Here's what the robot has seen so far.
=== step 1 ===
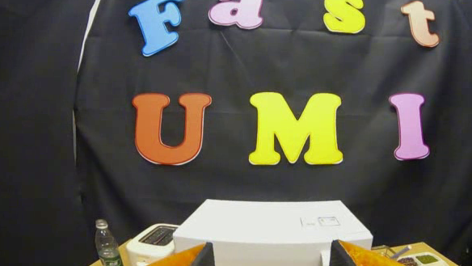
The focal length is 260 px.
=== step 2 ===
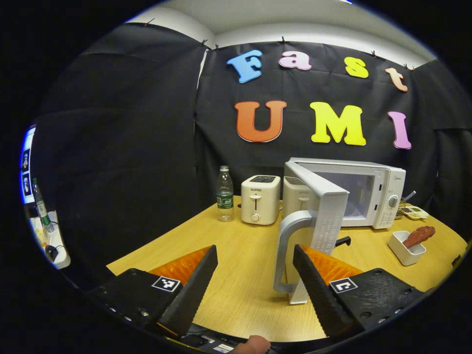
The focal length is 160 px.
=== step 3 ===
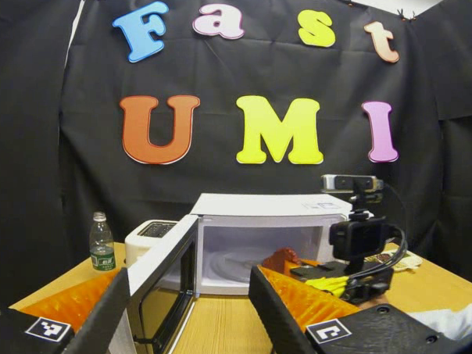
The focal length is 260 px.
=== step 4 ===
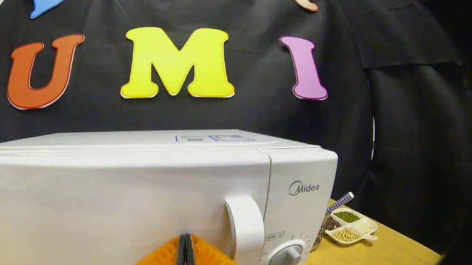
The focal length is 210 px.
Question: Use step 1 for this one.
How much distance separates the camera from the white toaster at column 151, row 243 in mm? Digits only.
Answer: 548

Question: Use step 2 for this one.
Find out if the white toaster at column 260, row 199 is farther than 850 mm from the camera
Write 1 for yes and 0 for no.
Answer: 0

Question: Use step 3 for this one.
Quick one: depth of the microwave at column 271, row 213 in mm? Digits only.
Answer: 486

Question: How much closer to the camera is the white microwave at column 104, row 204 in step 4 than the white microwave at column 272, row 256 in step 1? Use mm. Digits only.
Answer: 318

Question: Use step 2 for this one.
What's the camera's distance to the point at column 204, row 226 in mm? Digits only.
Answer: 495

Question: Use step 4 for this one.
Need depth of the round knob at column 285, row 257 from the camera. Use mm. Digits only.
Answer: 146

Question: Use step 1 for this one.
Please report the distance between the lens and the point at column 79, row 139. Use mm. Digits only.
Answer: 883

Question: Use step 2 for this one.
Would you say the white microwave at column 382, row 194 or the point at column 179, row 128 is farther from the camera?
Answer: point at column 179, row 128

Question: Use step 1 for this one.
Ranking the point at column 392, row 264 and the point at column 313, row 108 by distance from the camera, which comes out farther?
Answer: point at column 313, row 108

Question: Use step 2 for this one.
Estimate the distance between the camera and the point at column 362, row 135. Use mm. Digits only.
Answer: 643

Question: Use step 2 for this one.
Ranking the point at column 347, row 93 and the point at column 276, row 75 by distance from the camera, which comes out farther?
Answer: point at column 276, row 75

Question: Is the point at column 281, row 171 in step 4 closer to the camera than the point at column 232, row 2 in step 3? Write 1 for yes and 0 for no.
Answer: 1

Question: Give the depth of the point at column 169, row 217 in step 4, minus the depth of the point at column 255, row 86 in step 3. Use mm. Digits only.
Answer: -779

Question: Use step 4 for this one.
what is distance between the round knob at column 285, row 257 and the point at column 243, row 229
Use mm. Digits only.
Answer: 77

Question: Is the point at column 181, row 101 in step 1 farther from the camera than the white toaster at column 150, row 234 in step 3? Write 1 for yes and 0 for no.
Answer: 1

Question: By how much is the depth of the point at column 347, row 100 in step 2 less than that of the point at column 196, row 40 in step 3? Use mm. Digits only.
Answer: 220

